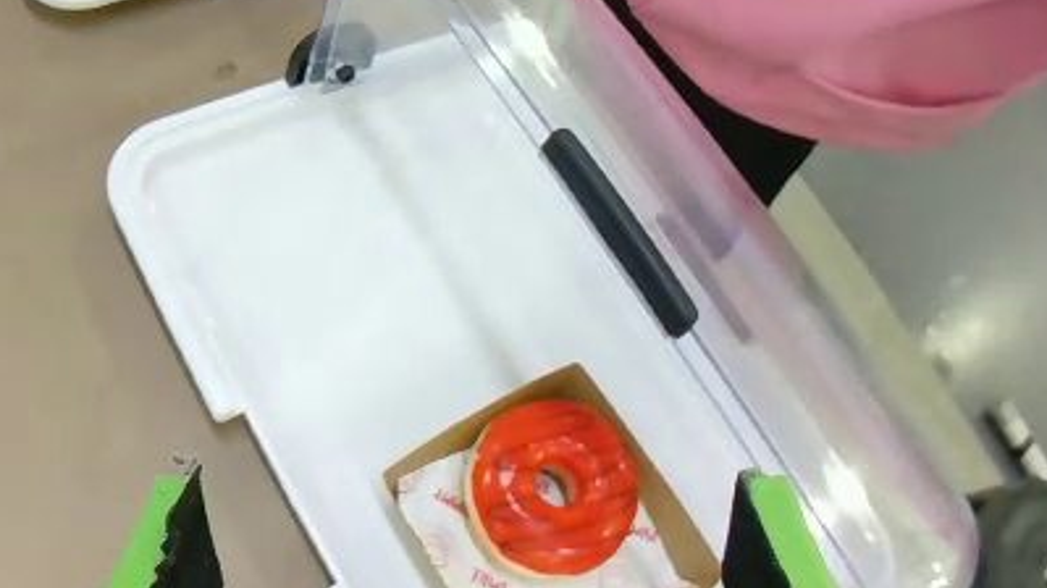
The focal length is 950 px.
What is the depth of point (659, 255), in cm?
35.1
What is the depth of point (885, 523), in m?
0.35
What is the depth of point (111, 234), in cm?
51.8
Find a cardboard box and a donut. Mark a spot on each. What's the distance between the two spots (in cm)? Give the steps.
Cardboard box: pixel (696, 560), depth ≈ 47.5 cm
Donut: pixel (544, 447), depth ≈ 47.3 cm
Gap across the image ≈ 10.6 cm
Depth gap = 47.5 - 47.3 = 0.2 cm
Total distance = √(gap across the image² + depth gap²) = √(10.6² + 0.2²) = 10.6 cm
